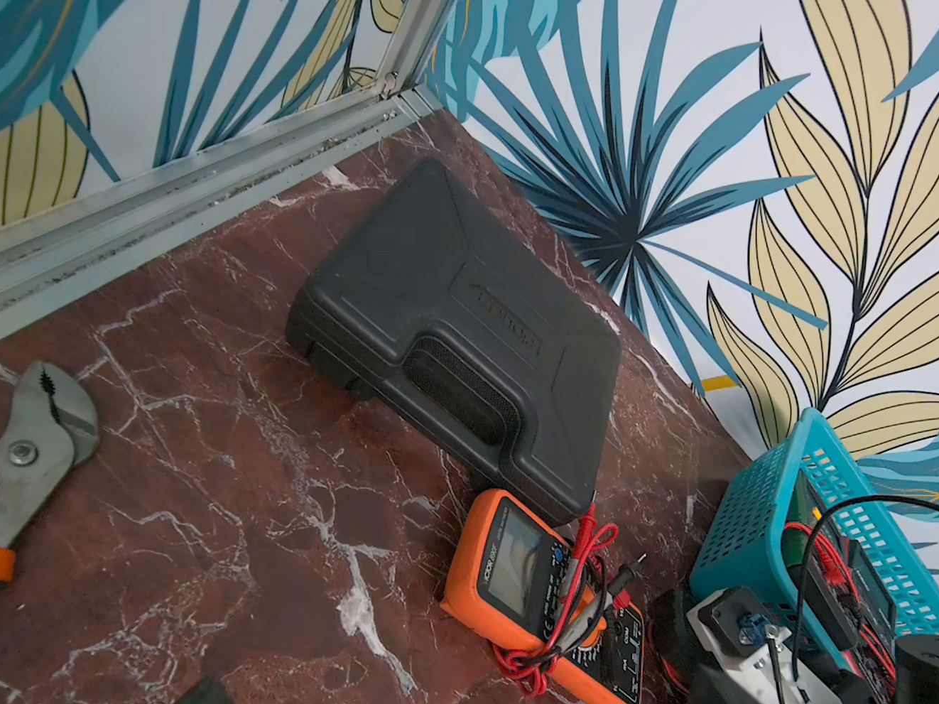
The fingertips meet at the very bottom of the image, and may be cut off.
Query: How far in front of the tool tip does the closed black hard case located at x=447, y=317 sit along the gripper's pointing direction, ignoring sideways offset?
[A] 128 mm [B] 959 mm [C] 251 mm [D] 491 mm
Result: C
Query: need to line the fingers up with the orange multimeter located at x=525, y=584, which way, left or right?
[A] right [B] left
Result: A
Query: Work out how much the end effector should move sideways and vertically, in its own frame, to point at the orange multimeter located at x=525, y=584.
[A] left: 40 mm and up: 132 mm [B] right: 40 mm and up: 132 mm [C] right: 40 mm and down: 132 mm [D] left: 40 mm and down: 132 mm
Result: C
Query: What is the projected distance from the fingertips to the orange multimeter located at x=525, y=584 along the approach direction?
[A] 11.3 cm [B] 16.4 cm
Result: B
